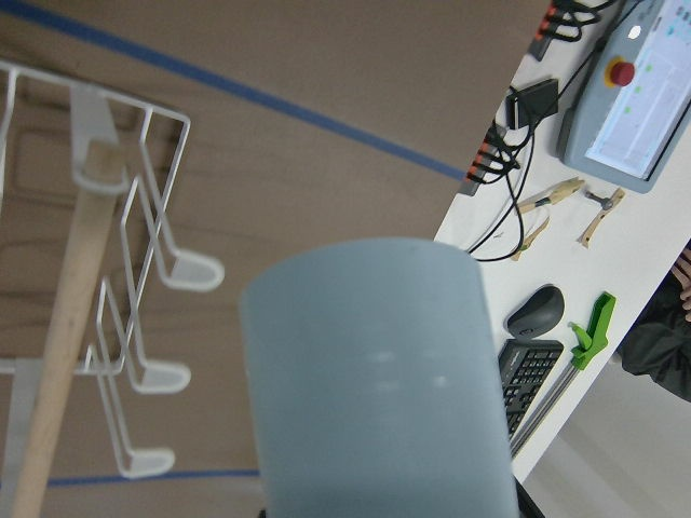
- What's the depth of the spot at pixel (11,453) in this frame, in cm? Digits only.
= 31.3
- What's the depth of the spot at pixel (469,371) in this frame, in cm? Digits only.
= 12.1
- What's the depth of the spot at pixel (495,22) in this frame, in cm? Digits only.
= 42.7
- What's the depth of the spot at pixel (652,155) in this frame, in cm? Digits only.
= 72.7
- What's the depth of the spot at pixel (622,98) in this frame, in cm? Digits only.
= 64.4
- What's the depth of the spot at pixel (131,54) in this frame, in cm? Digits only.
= 32.5
